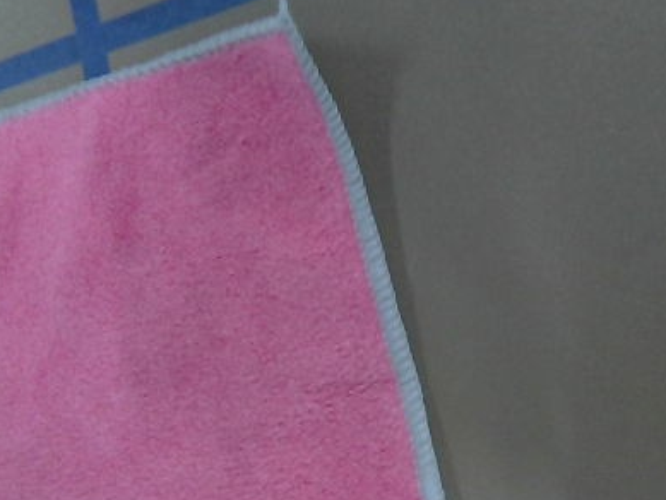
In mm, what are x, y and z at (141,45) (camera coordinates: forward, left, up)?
(252, 60, 64)

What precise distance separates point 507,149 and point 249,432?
4.31 inches

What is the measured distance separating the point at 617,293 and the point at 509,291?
0.027 metres

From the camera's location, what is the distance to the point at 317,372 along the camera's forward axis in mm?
224

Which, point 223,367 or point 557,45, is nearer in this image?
point 557,45

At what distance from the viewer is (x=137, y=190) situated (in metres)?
0.248

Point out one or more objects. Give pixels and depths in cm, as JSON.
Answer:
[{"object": "towel", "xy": [118, 392], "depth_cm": 25.0}]

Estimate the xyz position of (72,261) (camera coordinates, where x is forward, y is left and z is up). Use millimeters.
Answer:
(258, 83, -4)

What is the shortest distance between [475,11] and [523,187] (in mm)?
49

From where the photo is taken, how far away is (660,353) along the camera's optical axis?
191 millimetres

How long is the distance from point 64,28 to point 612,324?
0.194 meters

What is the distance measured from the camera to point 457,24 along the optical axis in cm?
21.2

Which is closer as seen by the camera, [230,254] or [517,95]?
[517,95]

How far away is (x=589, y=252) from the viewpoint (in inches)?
7.81

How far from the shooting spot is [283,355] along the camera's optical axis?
0.228 metres

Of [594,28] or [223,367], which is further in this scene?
[223,367]

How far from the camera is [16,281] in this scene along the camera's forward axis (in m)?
0.267

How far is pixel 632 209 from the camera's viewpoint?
0.638ft
